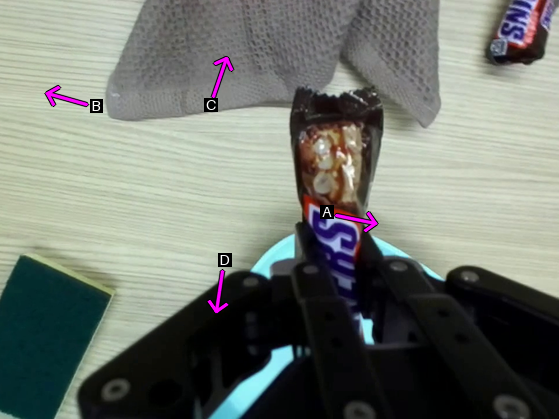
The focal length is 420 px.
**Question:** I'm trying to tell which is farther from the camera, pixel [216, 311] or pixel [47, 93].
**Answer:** pixel [47, 93]

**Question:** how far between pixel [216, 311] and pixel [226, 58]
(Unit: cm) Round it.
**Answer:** 24 cm

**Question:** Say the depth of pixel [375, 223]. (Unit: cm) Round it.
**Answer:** 32 cm

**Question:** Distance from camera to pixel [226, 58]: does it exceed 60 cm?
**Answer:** no

